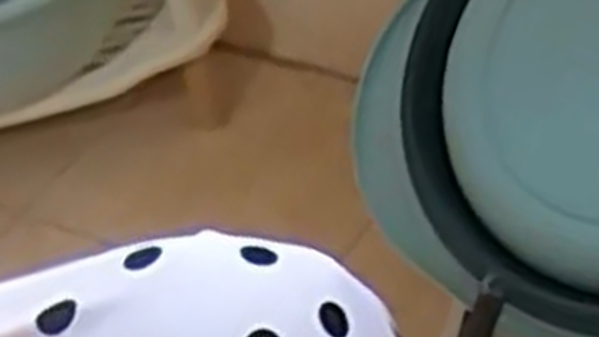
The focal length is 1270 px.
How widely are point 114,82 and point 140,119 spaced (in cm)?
5.9

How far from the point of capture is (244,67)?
1.272m

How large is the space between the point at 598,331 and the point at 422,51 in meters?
0.221

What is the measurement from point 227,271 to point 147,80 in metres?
0.871

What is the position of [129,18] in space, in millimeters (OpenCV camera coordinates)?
(-159, -141, 1214)

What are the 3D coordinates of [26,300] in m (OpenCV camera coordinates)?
(-0.079, 0.039, 0.383)

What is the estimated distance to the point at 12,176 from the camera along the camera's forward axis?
1.265 metres

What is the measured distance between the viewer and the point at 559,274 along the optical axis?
798 mm

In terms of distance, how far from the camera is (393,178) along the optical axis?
84.8 cm

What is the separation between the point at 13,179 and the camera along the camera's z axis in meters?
1.267

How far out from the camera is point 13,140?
1264 mm

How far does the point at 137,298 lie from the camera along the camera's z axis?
1.223 ft

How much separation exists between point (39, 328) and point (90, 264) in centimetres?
2.5

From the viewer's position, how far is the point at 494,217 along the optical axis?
81.6 centimetres

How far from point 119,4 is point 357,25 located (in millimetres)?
225

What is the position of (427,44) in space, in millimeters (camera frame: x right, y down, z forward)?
(87, -84, 855)

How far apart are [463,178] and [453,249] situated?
0.157ft

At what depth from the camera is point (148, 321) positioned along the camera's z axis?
14.44 inches
